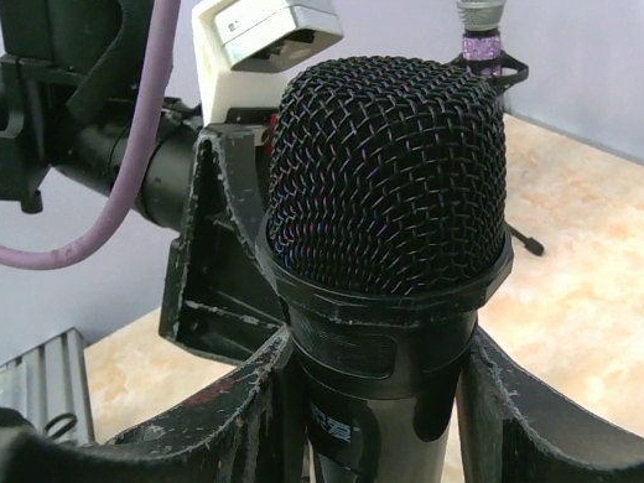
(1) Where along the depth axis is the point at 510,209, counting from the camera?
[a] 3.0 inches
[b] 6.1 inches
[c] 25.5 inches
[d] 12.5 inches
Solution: c
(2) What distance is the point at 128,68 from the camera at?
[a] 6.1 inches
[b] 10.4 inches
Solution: b
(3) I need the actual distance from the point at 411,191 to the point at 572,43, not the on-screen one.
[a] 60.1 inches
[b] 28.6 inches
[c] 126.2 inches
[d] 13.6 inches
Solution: b
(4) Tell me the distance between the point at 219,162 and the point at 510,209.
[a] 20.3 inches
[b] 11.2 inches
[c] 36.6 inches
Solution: a
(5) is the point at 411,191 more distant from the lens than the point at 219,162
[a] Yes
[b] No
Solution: b
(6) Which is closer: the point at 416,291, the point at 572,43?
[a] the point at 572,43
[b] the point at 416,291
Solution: b
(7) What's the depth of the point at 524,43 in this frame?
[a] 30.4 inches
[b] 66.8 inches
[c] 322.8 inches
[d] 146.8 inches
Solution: a
